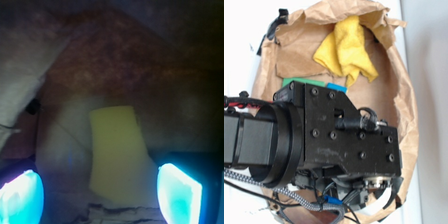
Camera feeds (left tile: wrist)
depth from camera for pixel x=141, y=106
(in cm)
Looks like 9.7 cm.
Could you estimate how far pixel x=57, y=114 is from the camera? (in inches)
That's 4.0 in.
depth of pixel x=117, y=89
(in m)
I'd estimate 0.100 m.
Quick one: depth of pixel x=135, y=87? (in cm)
About 9.9 cm.
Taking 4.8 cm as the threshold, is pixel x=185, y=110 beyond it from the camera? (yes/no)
Yes
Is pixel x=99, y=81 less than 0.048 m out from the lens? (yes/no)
No
